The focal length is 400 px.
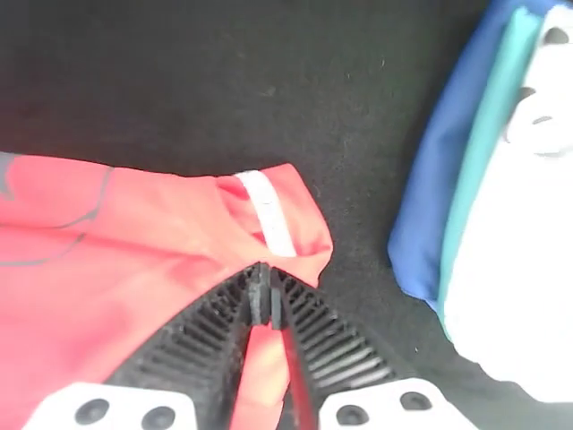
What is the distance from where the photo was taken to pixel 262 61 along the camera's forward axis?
197 millimetres

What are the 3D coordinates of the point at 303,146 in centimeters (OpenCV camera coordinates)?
(0.4, -3.4, 20.2)

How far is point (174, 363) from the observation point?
0.284 feet

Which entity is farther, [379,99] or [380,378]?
[379,99]

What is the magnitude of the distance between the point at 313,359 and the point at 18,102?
0.626 feet

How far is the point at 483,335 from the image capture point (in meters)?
0.17

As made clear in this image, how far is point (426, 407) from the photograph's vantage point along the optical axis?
0.08 m

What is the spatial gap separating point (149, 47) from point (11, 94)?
6.9 cm

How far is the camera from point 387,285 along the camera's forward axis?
21.1cm

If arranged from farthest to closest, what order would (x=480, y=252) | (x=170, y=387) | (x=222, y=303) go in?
(x=480, y=252) > (x=222, y=303) > (x=170, y=387)

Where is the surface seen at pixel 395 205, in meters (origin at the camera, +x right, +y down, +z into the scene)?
(0.051, -0.005, 0.207)

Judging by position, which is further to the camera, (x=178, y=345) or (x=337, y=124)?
(x=337, y=124)

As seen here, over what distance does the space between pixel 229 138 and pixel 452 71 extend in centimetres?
11.3

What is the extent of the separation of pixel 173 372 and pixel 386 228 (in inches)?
5.72

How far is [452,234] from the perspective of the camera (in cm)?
17.6

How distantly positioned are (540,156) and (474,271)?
0.170 ft

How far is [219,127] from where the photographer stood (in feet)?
0.65

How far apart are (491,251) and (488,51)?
0.294 feet

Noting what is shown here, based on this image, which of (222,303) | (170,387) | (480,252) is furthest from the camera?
(480,252)

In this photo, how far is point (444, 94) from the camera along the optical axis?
194 mm

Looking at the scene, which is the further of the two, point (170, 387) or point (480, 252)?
point (480, 252)

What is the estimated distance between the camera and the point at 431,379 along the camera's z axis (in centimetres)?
21.7

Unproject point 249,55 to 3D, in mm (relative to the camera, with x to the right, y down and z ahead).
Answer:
(-23, -78, 196)
